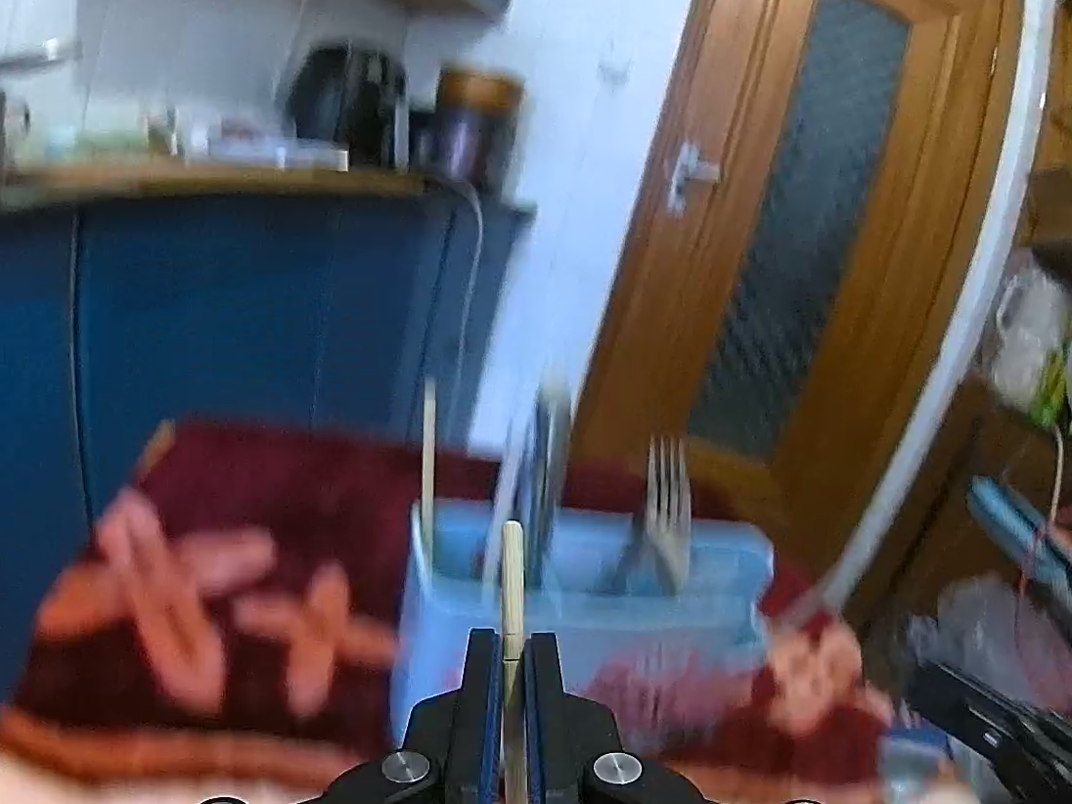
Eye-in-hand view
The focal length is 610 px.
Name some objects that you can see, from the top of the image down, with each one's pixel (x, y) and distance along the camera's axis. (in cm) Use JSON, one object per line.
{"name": "black kitchen appliance", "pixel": [352, 96], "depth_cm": 97.1}
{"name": "blue cabinet", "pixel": [471, 275], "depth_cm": 138.7}
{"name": "blue cabinet", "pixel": [286, 311], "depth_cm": 83.7}
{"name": "metal fork", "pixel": [668, 510], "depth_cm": 29.0}
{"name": "light blue utensil holder", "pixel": [716, 623], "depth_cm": 25.7}

